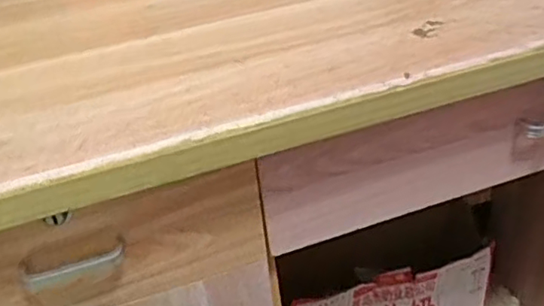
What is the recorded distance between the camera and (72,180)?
32.6 cm

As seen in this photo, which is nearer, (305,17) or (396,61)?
(396,61)

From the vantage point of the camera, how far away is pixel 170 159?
1.115 feet

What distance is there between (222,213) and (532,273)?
2.573ft

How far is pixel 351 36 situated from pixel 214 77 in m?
0.109

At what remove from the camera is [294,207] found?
0.445m

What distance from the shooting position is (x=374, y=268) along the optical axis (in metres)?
1.048

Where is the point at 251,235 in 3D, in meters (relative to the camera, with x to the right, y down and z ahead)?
(-0.016, 0.062, 0.445)

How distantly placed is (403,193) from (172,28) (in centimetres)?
23.1

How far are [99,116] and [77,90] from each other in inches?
1.82

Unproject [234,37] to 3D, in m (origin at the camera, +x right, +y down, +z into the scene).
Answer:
(-0.029, -0.091, 0.446)

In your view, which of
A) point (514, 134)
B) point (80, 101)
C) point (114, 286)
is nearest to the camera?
point (80, 101)

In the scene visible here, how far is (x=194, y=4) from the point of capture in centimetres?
51.2

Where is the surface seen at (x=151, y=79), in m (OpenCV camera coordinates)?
(-0.085, -0.052, 0.403)

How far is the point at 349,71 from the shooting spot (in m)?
0.388

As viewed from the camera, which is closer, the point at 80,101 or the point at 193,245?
the point at 80,101

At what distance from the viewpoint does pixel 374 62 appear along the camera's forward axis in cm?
39.5

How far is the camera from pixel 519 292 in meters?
1.056

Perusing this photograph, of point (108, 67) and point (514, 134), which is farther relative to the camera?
point (514, 134)

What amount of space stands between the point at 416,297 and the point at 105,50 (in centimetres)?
69.1

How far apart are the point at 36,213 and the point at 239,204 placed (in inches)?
5.64

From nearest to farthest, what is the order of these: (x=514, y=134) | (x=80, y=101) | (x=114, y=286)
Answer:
(x=80, y=101), (x=114, y=286), (x=514, y=134)

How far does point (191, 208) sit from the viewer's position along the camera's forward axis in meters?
0.409
